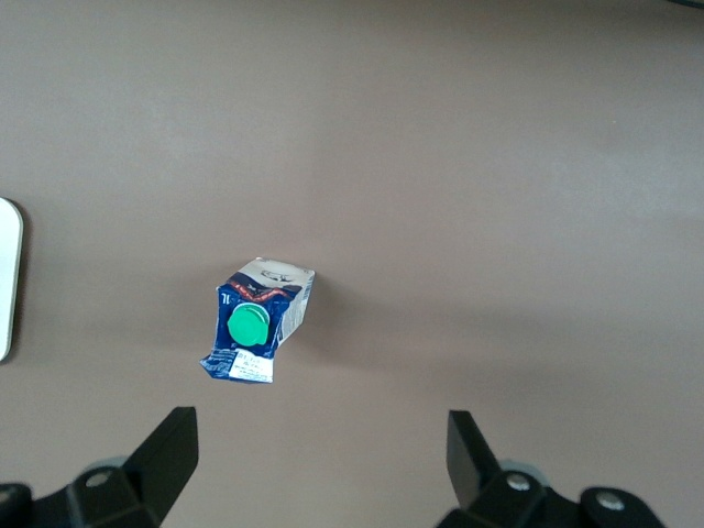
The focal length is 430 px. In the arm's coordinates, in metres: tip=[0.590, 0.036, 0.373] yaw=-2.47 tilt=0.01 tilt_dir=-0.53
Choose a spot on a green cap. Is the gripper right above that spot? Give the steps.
Green cap: pixel (248, 323)
Going straight down, the gripper lands at: (344, 281)
Error right in the image ≈ -0.074 m
Error up in the image ≈ -0.006 m
Image right, in the arm's axes = (cos(yaw), sin(yaw)) = (cos(-2.47), sin(-2.47)) = (-0.783, -0.622)
Image up, in the arm's axes = (-sin(yaw), cos(yaw)) = (0.622, -0.783)
Move = error right × image right + error up × image up = -0.074 × (-0.783, -0.622) + (-0.006) × (0.622, -0.783) = (0.054, 0.051) m
Target = tip + move = (0.590, 0.036) + (0.054, 0.051) = (0.644, 0.087) m
Length of the move = √(0.054² + 0.051²) = 0.074 m
Lined up (within 0.02 m)? 0.074 ≥ 0.02, so no
